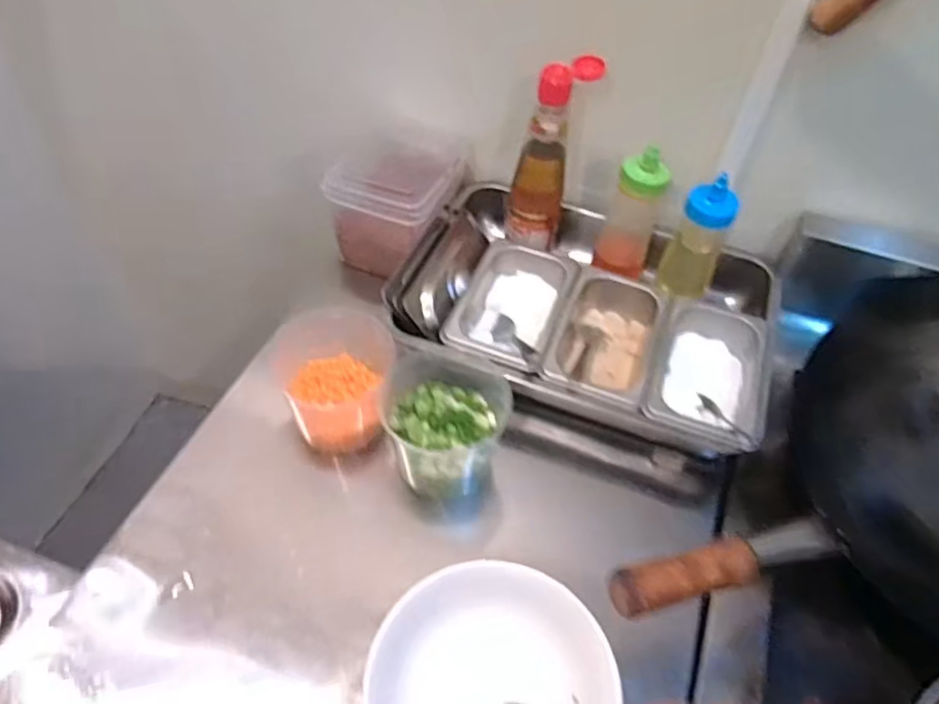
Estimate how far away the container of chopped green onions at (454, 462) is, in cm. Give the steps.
Opposite edges: (434, 351), (434, 499)
Physical size: about 14.1 cm
Size in pixels = 499 - 351 = 148 px
Focal length: about 670 px
Depth = focal length * physical size / size in pixels = 670 * 14.1 / 148 = 63.8 cm
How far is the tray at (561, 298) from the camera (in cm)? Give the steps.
Opposite edges: (386, 283), (770, 391)
Physical size: about 45.1 cm
Size in pixels = sqrt((770 - 386)^2 + (391 - 283)^2) = 399 px
Depth = focal length * physical size / size in pixels = 670 * 45.1 / 399 = 75.7 cm
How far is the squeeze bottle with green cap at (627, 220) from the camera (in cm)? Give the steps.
Opposite edges: (654, 146), (613, 273)
Physical size: about 14.8 cm
Size in pixels = sqrt((654 - 613)^2 + (273 - 146)^2) = 133 px
Depth = focal length * physical size / size in pixels = 670 * 14.8 / 133 = 74.6 cm
